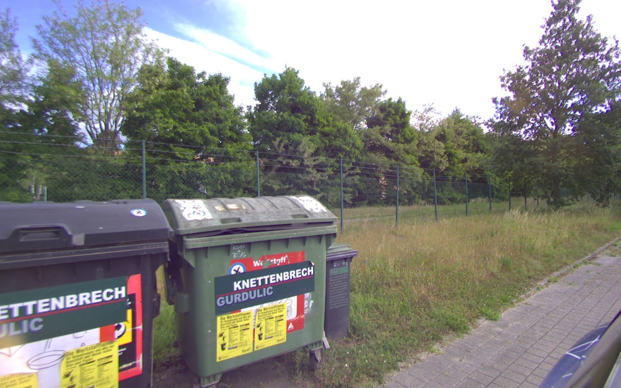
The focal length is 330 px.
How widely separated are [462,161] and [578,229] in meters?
36.2

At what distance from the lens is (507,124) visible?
808 inches

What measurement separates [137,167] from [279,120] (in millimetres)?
10357

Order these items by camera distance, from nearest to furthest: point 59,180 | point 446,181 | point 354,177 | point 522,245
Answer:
point 522,245, point 59,180, point 354,177, point 446,181

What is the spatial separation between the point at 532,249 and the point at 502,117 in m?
16.2

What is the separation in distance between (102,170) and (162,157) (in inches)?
116

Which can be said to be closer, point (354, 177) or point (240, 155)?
point (240, 155)

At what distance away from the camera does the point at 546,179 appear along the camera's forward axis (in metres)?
18.7

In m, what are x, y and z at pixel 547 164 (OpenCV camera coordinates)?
(12.63, -1.53, 17.64)

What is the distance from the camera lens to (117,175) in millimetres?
18590

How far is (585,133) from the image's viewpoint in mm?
20466

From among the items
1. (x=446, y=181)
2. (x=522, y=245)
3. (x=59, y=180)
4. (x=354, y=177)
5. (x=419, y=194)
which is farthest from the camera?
(x=446, y=181)

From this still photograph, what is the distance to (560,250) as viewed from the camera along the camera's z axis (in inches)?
313

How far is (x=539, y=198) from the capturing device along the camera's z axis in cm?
2302

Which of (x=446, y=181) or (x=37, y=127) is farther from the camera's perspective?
(x=446, y=181)

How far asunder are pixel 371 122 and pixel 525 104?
1487 centimetres

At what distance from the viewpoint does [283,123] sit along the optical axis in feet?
82.0

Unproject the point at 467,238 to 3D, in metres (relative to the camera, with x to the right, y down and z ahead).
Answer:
(3.88, 1.06, 8.20)

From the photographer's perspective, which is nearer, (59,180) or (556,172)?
(59,180)

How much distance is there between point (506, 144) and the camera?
60.5 ft

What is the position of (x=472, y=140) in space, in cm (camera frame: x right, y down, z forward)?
(2260, -725, 4618)

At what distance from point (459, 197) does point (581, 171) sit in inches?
811

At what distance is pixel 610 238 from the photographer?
10.1 m
